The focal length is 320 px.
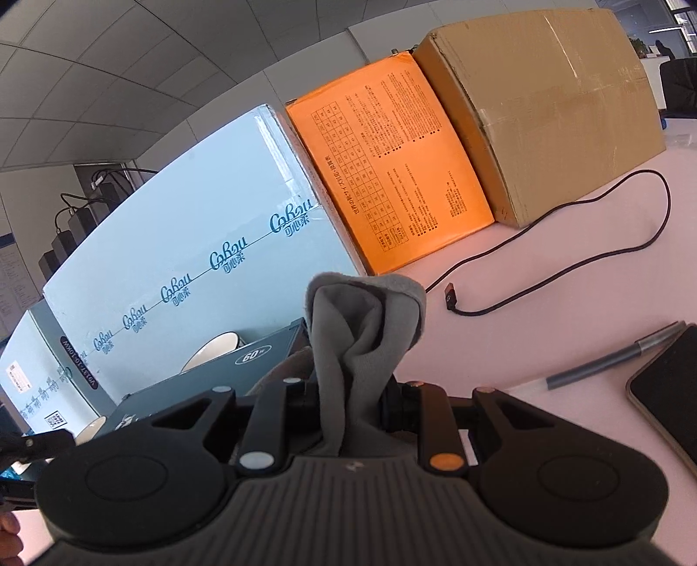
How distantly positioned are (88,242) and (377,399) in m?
0.47

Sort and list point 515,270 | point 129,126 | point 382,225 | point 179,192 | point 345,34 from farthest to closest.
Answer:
point 345,34 → point 129,126 → point 382,225 → point 179,192 → point 515,270

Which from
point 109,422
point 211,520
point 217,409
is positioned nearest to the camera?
point 211,520

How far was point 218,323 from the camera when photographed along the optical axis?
0.40 meters

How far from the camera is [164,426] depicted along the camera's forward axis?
0.219ft

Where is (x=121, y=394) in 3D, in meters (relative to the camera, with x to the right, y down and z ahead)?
(-0.394, 0.180, 0.428)

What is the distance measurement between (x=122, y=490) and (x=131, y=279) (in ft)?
1.40

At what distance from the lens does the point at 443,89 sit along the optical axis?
0.37 m

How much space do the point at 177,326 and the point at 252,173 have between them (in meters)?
0.23

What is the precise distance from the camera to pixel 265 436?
0.214 feet

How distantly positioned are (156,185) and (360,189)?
11.08 inches

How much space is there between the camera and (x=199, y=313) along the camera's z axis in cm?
39.4

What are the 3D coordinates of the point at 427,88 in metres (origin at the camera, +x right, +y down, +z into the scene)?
(0.108, -0.288, 0.391)

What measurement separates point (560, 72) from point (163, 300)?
2.101 ft

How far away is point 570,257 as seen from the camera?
27.5 cm

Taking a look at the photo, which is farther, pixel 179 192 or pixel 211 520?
pixel 179 192

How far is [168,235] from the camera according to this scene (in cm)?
35.9

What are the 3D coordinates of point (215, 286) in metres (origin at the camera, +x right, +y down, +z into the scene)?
(-0.173, -0.003, 0.384)

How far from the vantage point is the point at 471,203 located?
1.455 feet

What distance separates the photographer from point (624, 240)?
242mm

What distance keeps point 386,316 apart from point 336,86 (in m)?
0.42

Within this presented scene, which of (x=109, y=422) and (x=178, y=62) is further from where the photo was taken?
(x=178, y=62)

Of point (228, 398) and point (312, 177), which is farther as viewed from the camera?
point (312, 177)
